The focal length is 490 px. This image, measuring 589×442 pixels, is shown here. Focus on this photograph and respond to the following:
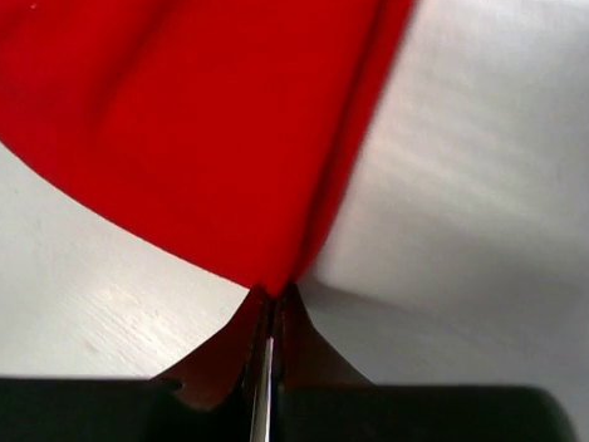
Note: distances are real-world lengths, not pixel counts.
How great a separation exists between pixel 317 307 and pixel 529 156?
7.2cm

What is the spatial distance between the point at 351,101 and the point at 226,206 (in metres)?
0.051

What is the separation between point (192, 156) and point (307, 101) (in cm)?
4.3

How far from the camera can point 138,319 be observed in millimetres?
200

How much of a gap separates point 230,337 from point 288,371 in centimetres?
2.1

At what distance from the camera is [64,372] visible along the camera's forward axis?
252mm

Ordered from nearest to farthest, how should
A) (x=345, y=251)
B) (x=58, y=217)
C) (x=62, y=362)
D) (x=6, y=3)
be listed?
1. (x=345, y=251)
2. (x=6, y=3)
3. (x=58, y=217)
4. (x=62, y=362)

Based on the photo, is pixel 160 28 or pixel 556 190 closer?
pixel 556 190

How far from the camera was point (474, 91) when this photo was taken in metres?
0.104

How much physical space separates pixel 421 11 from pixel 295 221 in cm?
5.9

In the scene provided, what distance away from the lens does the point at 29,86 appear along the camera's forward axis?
17.7 centimetres

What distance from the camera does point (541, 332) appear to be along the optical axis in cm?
11.0

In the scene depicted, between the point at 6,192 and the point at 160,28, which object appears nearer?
the point at 160,28

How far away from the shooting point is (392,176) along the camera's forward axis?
0.393ft

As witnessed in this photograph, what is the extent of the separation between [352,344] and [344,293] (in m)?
0.016

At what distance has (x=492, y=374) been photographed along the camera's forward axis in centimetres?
12.0

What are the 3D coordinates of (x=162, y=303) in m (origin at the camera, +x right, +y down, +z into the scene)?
(-0.050, 0.032, 0.188)

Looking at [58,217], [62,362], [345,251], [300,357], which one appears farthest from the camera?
[62,362]

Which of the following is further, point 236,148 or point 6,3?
point 6,3

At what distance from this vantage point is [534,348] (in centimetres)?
11.2

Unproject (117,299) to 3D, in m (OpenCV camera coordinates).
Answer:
(-0.074, 0.033, 0.204)

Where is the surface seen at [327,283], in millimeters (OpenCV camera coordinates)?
(9, 18, 140)

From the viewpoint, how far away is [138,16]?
0.139 meters
